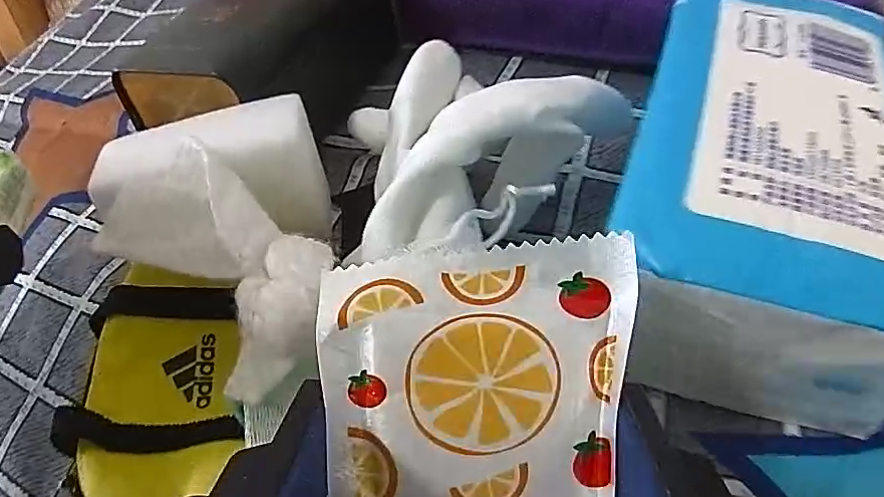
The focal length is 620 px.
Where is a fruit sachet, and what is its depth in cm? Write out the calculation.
Pixel: (473, 373)
Endpoints: (326, 405), (619, 388)
Size in pixels = sqrt((619 - 326)^2 + (405 - 388)^2) = 293 px
Real size ≈ 5.5 cm
Distance from the camera = focal length * real size / size in pixels = 620 * 5.5 / 293 = 11.6 cm
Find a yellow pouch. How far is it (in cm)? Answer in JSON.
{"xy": [156, 368], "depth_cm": 17.2}
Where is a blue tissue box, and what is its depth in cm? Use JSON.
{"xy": [769, 205], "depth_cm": 14.1}
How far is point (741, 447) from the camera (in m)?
0.15
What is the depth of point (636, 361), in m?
0.16
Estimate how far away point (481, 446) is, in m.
0.11
